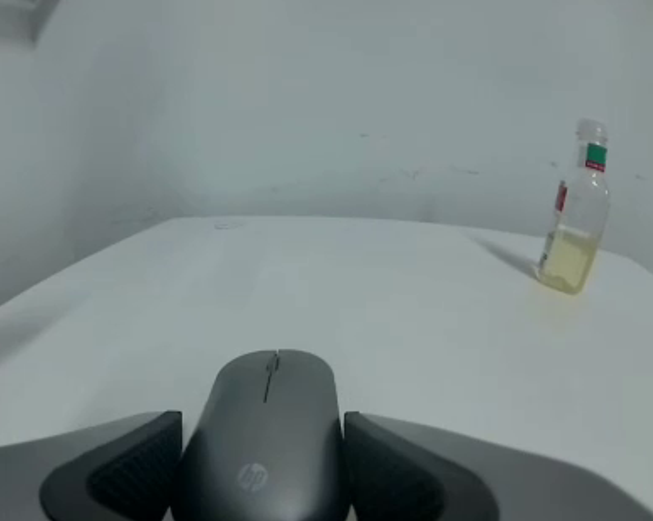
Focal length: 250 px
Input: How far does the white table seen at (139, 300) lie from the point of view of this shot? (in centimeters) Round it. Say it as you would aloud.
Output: twenty-two centimetres
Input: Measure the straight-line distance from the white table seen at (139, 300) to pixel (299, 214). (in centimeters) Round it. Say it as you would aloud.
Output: forty-six centimetres
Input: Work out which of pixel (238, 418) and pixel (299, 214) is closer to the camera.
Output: pixel (238, 418)
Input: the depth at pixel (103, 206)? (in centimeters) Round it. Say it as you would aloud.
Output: sixty-one centimetres
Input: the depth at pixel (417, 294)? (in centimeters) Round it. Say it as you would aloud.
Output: twenty-seven centimetres
